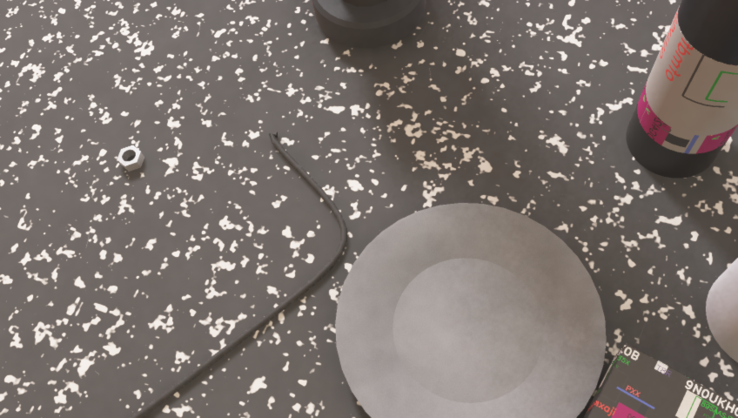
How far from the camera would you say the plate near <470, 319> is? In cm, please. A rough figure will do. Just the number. 55
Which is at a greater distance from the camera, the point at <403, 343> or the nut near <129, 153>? nut near <129, 153>
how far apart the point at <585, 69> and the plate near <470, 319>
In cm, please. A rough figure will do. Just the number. 27
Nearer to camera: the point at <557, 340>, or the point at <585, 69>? point at <557, 340>
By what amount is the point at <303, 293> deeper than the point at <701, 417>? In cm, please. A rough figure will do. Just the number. 10
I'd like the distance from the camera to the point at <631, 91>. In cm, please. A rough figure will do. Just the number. 64
